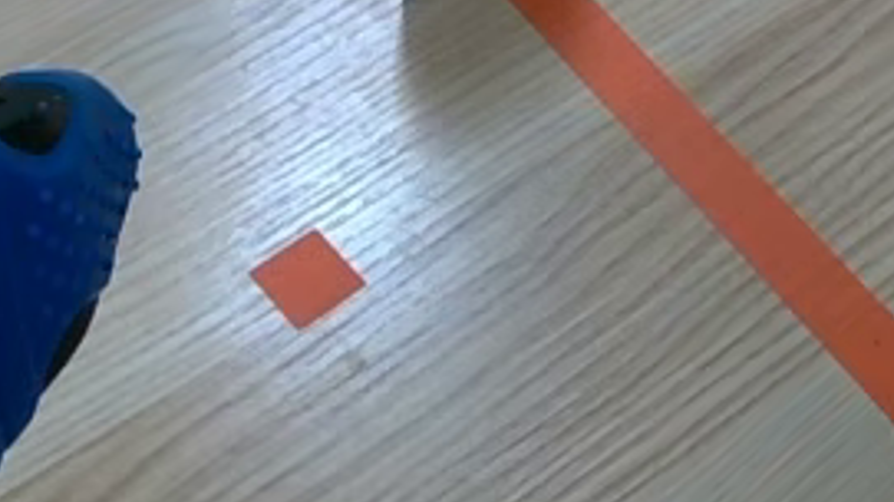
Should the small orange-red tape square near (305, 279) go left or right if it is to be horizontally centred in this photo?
right

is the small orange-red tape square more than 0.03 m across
no

